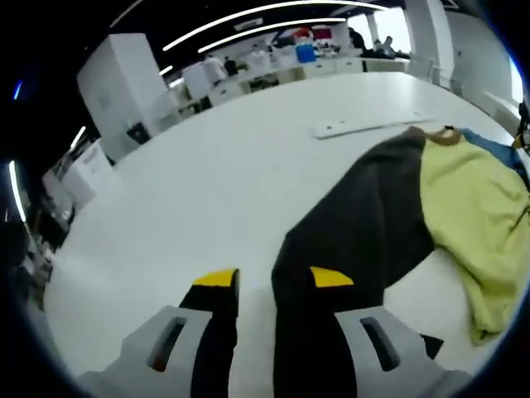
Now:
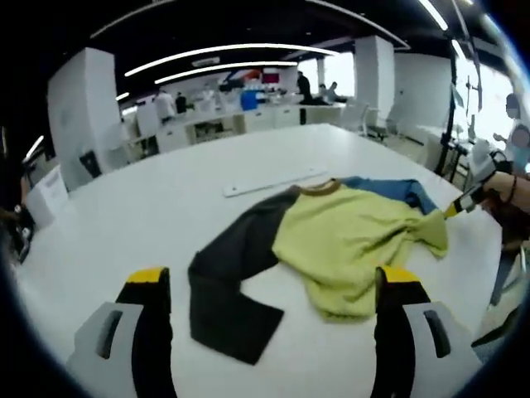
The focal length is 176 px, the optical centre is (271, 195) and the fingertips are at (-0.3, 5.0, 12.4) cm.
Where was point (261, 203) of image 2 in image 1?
[381, 146]
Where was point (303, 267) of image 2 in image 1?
[465, 255]
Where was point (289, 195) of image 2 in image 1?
[413, 138]
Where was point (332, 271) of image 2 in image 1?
[496, 265]
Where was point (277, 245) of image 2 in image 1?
[426, 210]
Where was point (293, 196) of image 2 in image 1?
[418, 140]
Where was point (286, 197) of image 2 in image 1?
[410, 141]
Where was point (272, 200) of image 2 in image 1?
[394, 143]
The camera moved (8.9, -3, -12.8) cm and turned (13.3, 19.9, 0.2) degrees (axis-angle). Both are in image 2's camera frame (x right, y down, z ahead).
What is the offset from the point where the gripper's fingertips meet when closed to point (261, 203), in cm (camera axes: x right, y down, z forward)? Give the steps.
In image 1: (381, 146)
Lens distortion: too large to triangulate
Estimated depth ≈ 37.2 cm
Right of the camera = (x - centre x) · depth / focal length = (261 - 271) · 37.2 / 176 = -2.1 cm
Down from the camera = (y - centre y) · depth / focal length = (203 - 195) · 37.2 / 176 = 1.7 cm
From the fingertips = (right, down, depth) - fingertips = (-2.1, 1.7, 37.2) - (-0.3, 5.0, 12.4) = (-1.8, -3.3, 24.8) cm
If I closed now, would that point be between the fingertips? no
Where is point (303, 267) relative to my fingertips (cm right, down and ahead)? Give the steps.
In image 1: (465, 255)
Lens distortion: too large to triangulate
Estimated depth ≈ 23.7 cm
Right of the camera ≈ 4.6 cm
Down from the camera ≈ 10.3 cm
From the fingertips = (right, down, depth) - fingertips = (4.6, 10.3, 23.7) - (-0.3, 5.0, 12.4) = (4.9, 5.3, 11.3) cm
If I closed now, would that point be between the fingertips? no
